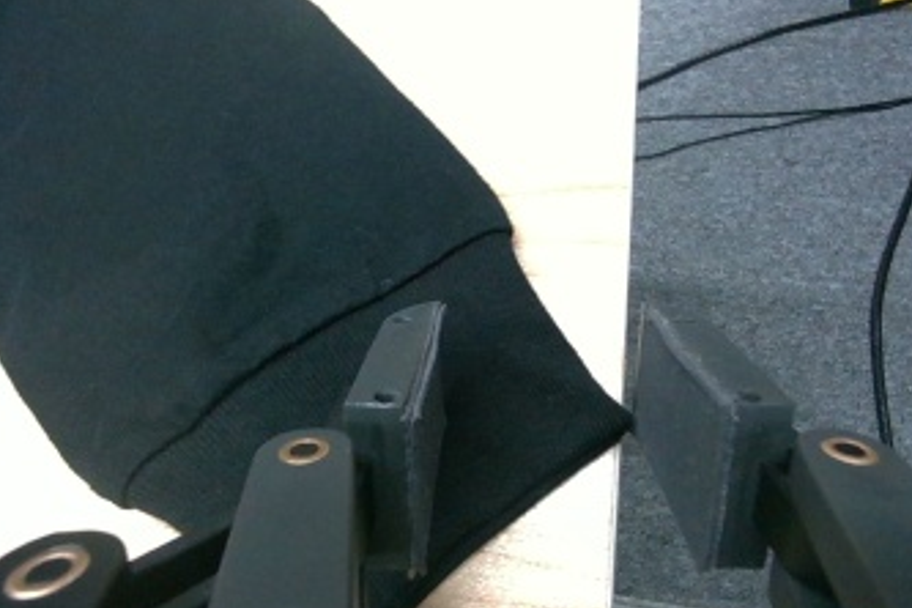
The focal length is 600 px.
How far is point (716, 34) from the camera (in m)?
1.010
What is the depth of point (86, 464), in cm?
9.6
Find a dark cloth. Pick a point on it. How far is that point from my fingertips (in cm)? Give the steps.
Where the fingertips would meet: at (539, 346), depth ~ 11.2 cm
Dark cloth: at (195, 198), depth ~ 12.6 cm
Ahead = object depth - fingertip depth = 12.6 - 11.2 = 1.4 cm
Right of the fingertips ~ -7.2 cm
Down from the fingertips ~ -3.0 cm
Straight-line distance = sqrt(ahead**2 + right**2 + down**2) = sqrt(1.4**2 + (-7.2)**2 + (-3.0)**2) = 7.9 cm
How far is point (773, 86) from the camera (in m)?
0.946
